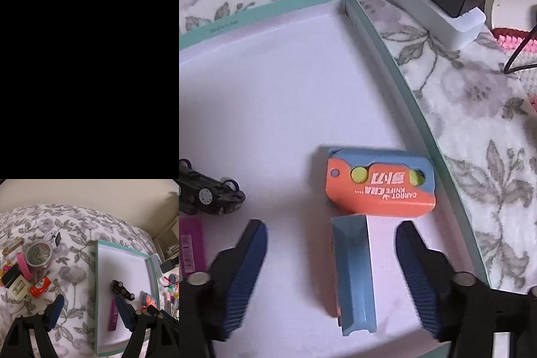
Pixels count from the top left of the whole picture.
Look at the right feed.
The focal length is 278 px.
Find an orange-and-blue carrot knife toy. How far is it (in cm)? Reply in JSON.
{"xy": [380, 191], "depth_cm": 16.4}
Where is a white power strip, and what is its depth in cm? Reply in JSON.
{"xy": [427, 9], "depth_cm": 22.0}
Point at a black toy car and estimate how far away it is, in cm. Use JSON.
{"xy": [193, 188], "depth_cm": 15.4}
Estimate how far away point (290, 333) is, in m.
0.155
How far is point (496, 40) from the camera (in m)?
0.238
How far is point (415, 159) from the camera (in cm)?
17.3
